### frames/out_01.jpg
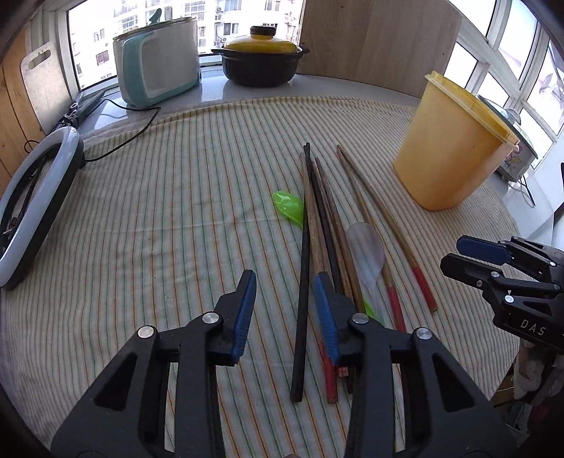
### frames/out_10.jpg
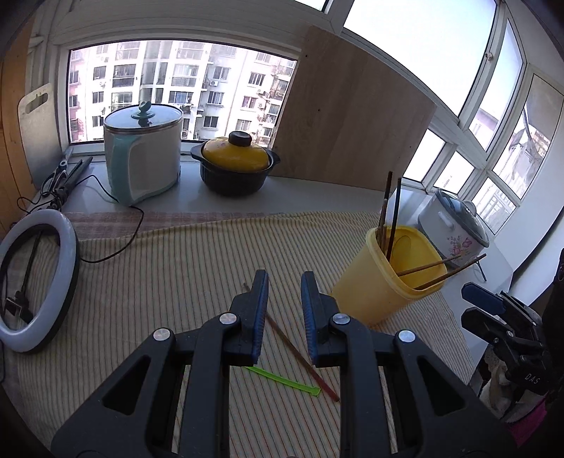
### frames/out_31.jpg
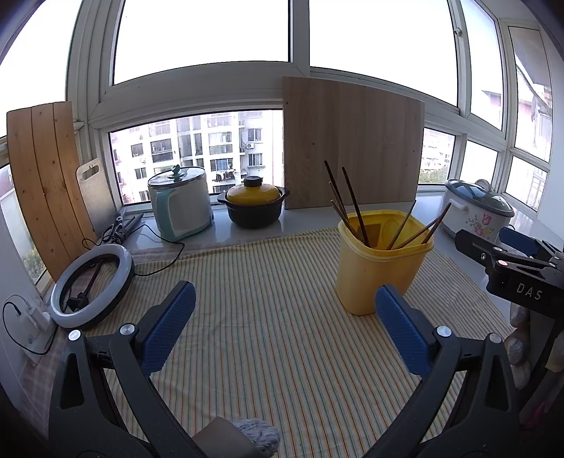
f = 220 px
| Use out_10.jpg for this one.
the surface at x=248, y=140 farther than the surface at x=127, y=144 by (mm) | 166 |
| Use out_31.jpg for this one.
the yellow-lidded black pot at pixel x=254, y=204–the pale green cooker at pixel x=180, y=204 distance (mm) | 185 |
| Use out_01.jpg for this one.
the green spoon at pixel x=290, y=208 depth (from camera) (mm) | 192 |
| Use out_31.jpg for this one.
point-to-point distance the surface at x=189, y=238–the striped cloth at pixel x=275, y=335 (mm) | 353 |
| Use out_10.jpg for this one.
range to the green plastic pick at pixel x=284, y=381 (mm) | 225 |
